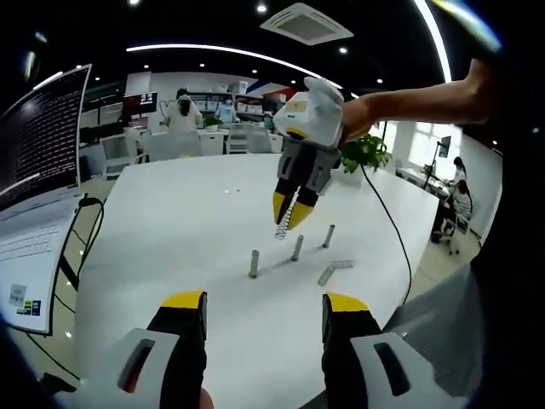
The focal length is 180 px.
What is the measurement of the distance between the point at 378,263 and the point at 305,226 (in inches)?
8.68

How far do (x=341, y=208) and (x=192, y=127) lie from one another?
2317 millimetres

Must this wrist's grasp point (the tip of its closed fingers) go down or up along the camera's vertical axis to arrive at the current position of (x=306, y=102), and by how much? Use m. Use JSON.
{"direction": "up", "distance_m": 0.176}

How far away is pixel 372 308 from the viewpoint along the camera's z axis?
0.253 m

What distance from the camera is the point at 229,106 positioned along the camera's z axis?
4390mm

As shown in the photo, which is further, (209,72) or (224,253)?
(209,72)

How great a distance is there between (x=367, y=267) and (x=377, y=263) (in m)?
0.039

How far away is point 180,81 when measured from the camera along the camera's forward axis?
13.263 ft

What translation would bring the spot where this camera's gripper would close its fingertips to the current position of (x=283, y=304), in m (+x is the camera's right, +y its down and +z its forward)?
(0.022, 0.089, 0.147)

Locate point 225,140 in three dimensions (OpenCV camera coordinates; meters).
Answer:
(-0.746, -1.263, 2.908)

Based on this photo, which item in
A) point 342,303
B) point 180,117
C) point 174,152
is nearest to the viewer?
point 342,303

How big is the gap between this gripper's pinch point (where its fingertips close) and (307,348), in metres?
0.161

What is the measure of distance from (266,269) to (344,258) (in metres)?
0.183

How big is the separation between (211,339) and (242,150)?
2.975m

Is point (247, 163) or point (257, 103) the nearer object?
point (247, 163)

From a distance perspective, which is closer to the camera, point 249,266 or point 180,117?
point 249,266

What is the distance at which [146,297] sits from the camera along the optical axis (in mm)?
221

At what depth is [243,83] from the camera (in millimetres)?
4686

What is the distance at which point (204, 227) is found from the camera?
421mm

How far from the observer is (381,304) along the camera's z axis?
0.852 ft

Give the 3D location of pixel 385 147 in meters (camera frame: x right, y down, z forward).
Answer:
(0.608, -0.335, 0.744)

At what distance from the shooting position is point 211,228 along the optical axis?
0.417m

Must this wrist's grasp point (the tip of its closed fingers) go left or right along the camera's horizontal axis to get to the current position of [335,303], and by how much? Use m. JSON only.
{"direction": "right", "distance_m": 0.036}

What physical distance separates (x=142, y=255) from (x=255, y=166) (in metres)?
0.770

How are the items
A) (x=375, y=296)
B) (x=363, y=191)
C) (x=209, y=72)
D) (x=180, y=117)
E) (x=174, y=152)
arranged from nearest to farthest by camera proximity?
(x=375, y=296), (x=363, y=191), (x=174, y=152), (x=180, y=117), (x=209, y=72)

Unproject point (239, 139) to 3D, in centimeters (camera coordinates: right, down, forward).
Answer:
(-47.4, -123.0, 282.8)

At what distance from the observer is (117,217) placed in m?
0.387
